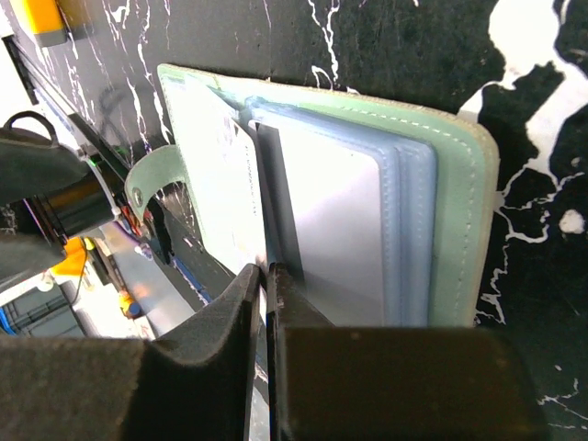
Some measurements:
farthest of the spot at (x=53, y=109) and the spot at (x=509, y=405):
spot at (x=53, y=109)
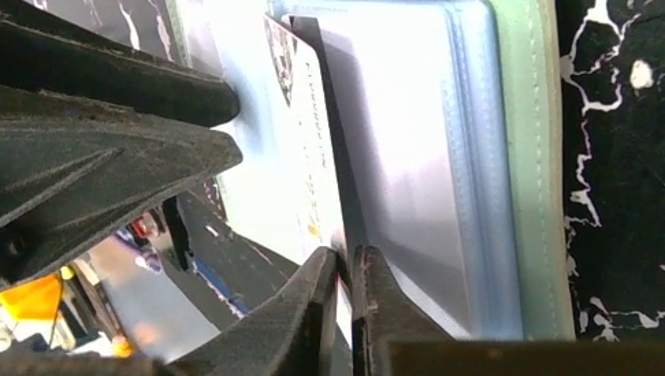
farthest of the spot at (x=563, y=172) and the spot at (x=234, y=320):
spot at (x=234, y=320)
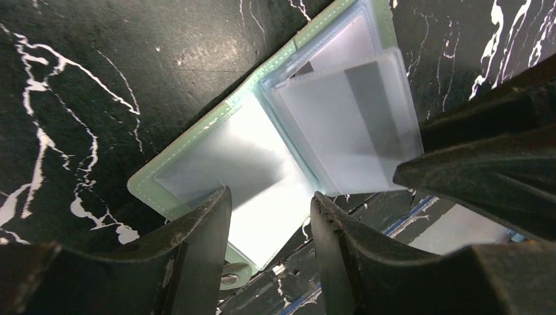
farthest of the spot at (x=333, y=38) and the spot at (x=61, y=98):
spot at (x=333, y=38)
